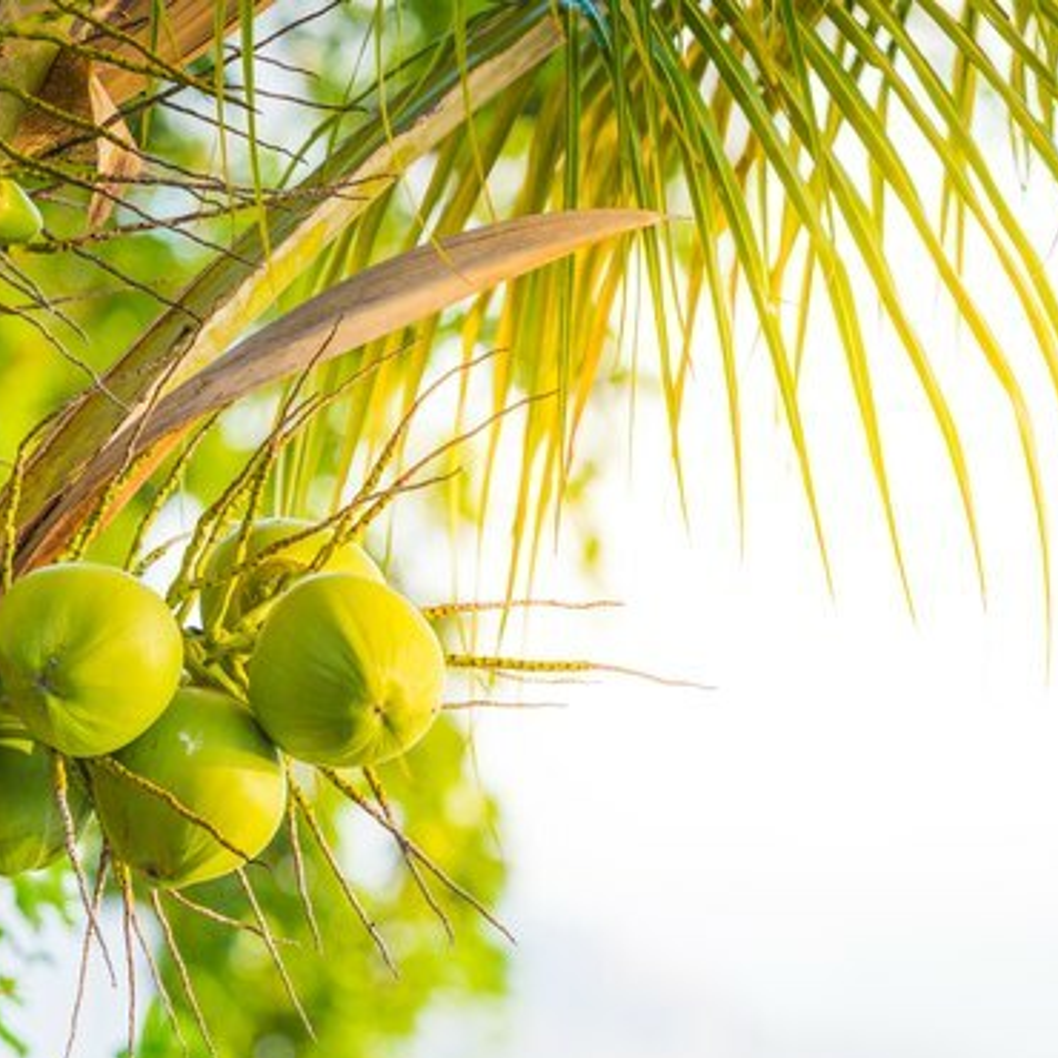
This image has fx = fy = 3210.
distance camera to the spot at (193, 387): 2.95 m
the green coconut at (198, 784) distance from lens: 2.79 m
the coconut cluster z-depth: 2.81 m
sensor-to-spot at (244, 713) distance: 2.86 m
distance from the coconut cluster at (184, 719) to the green coconut at (198, 784): 0.06 m
